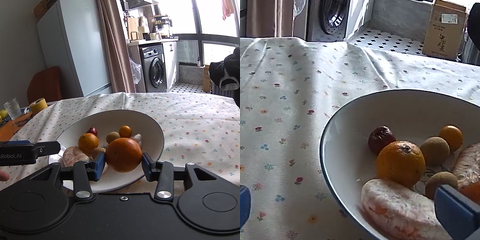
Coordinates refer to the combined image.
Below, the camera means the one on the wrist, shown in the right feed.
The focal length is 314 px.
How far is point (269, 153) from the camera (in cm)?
26.7
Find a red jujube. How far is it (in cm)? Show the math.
Location: (381, 139)
Endpoints: (368, 147), (390, 130)
Size in the image = √((390 − 368)² + (147 − 130)²) = 28 px
Real size ≈ 2.4 cm
Distance from the camera = focal length × real size ÷ size in the image = 314 × 2.4 ÷ 28 = 26.9 cm
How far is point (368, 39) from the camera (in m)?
2.525
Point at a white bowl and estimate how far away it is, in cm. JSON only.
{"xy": [335, 124], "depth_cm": 25.7}
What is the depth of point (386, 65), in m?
0.452
